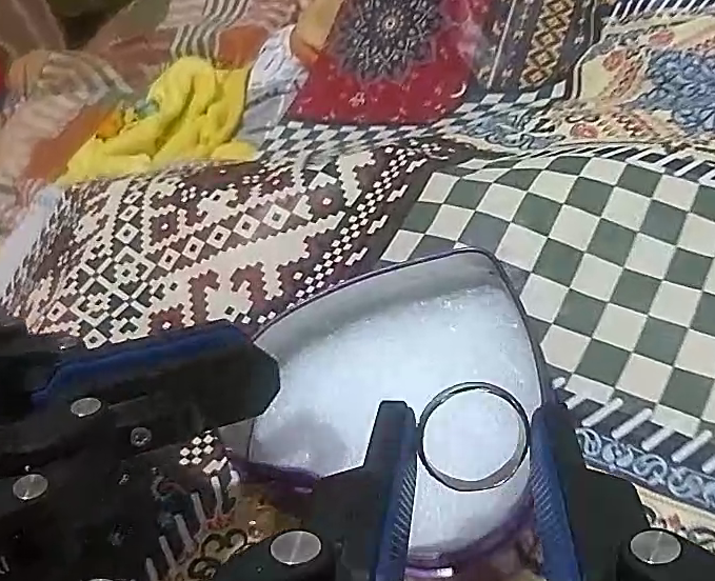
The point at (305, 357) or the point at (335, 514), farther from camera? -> The point at (305, 357).
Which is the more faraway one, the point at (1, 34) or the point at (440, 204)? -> The point at (1, 34).
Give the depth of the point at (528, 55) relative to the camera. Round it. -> Approx. 46 centimeters.
